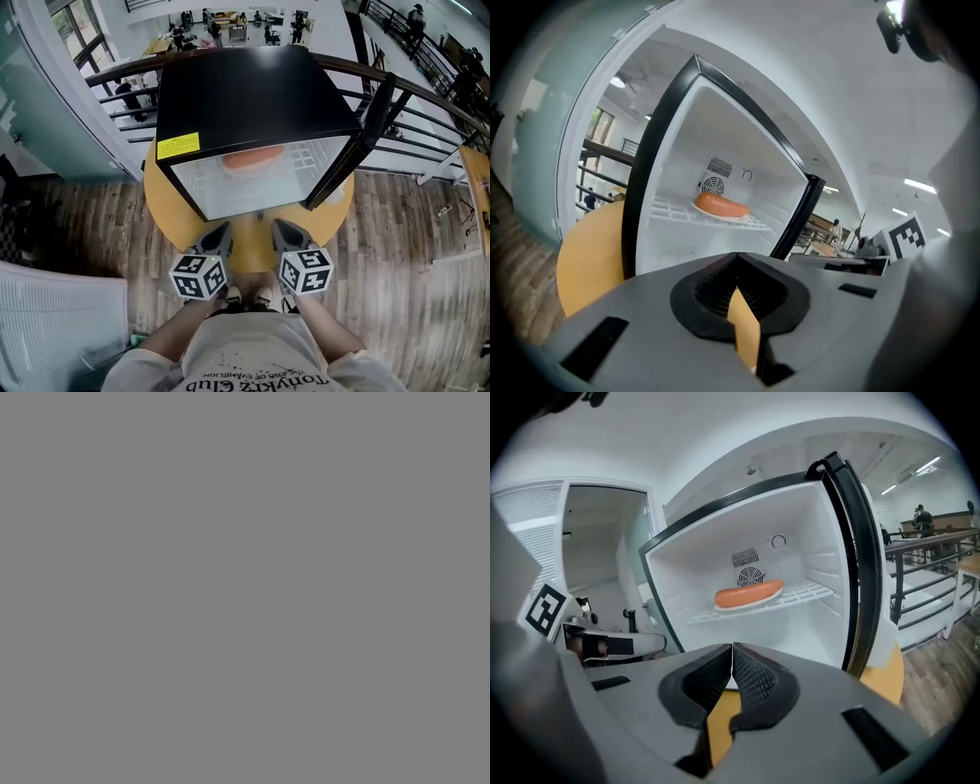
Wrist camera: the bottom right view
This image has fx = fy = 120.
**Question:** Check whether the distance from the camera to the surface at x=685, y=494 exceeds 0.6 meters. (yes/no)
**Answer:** Yes.

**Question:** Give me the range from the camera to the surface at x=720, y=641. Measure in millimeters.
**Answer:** ~429 millimeters.

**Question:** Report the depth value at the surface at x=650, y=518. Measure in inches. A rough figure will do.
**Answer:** ~40 inches.

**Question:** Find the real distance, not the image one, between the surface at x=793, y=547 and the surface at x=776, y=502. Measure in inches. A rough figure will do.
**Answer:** ~8 inches.

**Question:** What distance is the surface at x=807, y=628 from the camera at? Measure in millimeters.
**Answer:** ~371 millimeters.

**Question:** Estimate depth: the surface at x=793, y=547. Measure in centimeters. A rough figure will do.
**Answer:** ~33 centimeters.

